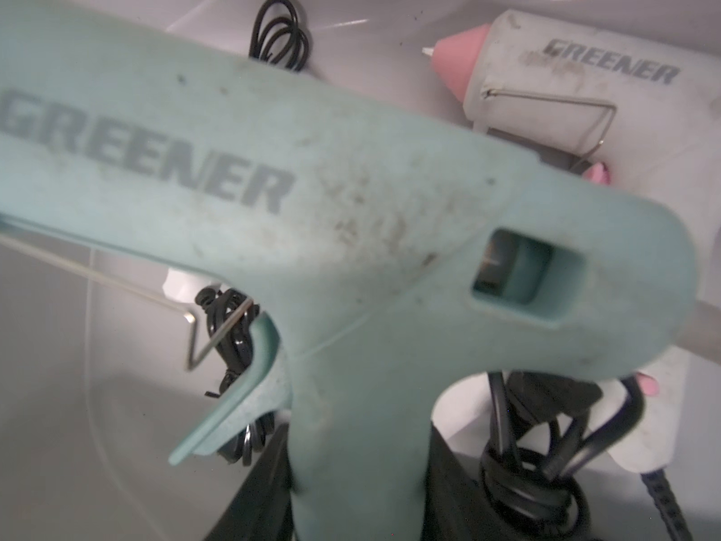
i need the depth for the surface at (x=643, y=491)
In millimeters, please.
142 millimeters.
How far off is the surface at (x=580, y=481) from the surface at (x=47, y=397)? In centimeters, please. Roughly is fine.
31 centimeters.
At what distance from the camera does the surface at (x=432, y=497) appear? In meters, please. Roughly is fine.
0.07 meters.
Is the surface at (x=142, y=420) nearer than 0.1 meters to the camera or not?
No.
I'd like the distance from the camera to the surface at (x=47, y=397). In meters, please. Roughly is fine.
0.20 meters.
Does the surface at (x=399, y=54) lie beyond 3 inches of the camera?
Yes.
